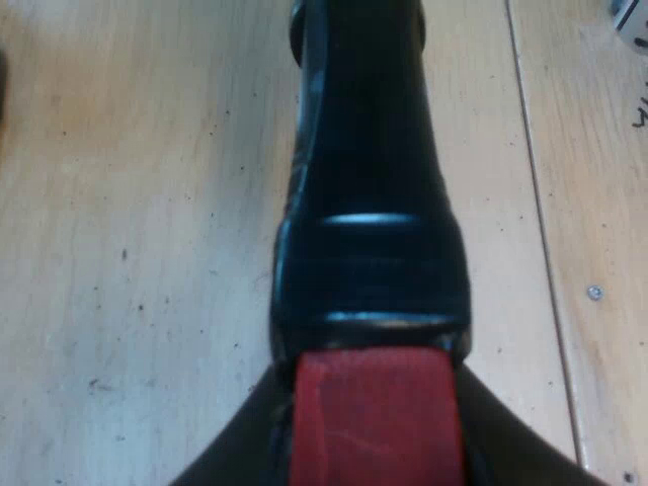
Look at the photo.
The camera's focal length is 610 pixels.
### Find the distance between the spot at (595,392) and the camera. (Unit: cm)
23.7 centimetres or so.

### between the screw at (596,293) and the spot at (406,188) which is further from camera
The screw at (596,293) is further away.

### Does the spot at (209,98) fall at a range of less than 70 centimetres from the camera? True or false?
true

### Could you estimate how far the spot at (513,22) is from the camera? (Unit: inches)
Its depth is about 11.7 inches.

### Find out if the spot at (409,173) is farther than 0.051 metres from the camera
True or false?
true

